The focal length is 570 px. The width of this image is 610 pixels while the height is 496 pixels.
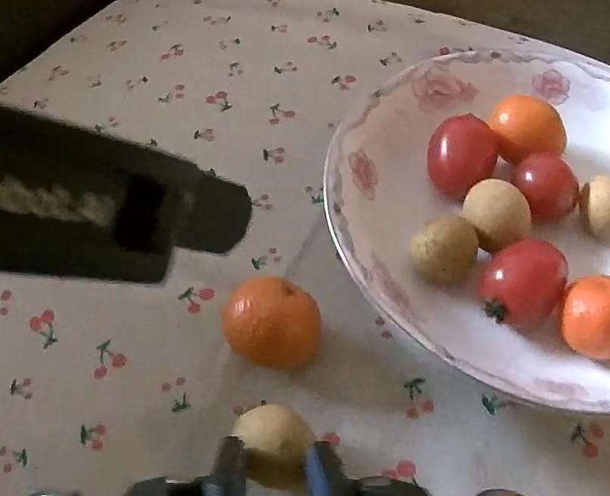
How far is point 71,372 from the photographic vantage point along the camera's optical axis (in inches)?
8.39

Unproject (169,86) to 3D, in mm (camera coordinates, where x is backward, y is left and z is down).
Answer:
(-321, 78, -98)

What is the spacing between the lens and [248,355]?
195 millimetres

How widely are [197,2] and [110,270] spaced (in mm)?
360

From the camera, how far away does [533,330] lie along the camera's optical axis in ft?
0.65

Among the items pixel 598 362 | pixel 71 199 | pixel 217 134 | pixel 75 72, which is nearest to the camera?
pixel 71 199

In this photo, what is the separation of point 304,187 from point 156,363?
4.13 inches

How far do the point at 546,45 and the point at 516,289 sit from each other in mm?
202

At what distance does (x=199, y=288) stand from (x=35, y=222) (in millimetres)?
168

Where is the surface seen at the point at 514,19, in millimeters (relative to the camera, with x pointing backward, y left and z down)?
(-357, -147, -163)

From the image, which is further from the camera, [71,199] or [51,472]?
[51,472]

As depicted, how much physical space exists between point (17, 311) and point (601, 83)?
30.0 cm

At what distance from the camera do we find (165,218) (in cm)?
8.4

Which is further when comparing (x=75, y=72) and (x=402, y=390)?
(x=75, y=72)

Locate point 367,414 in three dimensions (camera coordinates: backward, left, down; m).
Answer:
(-0.194, -0.022, 0.058)

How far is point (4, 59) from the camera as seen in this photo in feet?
1.17

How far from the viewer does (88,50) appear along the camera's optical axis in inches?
14.09

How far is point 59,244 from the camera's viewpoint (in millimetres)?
70

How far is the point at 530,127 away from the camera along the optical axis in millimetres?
227

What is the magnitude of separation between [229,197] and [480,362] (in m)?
0.10

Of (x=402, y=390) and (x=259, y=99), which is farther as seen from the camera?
(x=259, y=99)

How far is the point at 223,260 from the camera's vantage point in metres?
0.24

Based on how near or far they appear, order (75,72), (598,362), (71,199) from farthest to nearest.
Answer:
1. (75,72)
2. (598,362)
3. (71,199)
